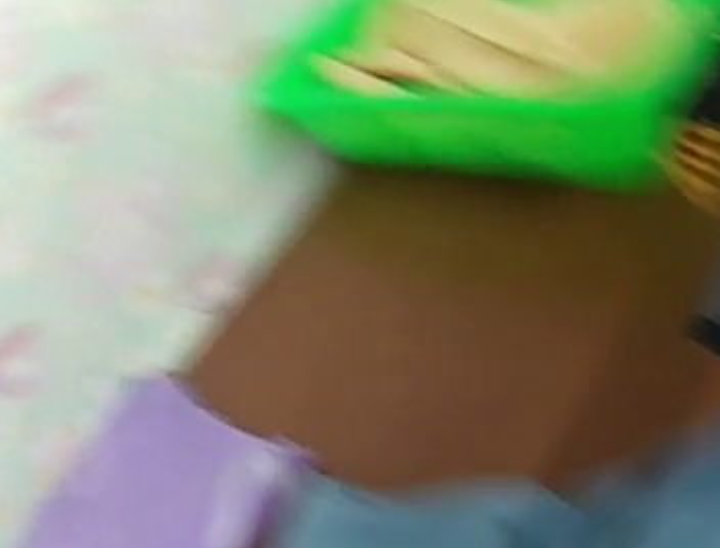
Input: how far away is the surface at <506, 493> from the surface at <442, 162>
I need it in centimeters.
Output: approx 28.5 cm
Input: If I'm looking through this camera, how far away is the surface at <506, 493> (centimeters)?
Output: It's roughly 41.9 cm from the lens.
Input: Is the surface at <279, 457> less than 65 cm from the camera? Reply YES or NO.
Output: YES
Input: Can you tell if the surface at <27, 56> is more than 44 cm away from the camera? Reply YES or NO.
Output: YES
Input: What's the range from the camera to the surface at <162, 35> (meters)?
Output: 0.647 m from the camera.
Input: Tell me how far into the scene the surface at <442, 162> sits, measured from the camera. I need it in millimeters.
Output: Close to 630 mm.
